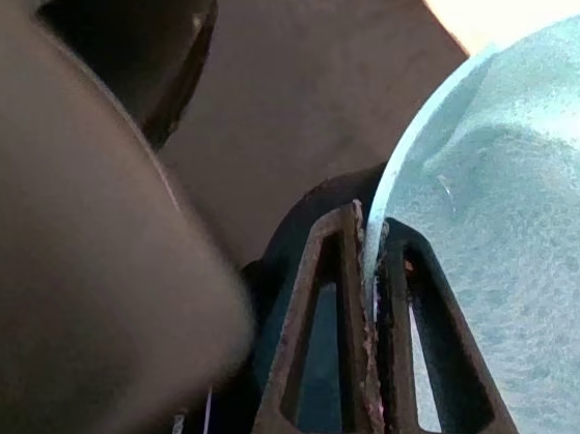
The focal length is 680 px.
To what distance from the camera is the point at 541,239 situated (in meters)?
0.20

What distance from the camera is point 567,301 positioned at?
197 mm

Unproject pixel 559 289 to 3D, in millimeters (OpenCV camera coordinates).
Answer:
(80, 22, 197)

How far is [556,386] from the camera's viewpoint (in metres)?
0.19

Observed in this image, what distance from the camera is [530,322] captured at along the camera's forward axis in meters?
0.19

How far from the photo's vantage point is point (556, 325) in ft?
0.64

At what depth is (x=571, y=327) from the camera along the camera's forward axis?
0.20 meters

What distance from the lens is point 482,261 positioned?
0.19 metres

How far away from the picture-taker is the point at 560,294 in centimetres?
19.6

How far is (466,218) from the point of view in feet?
0.63
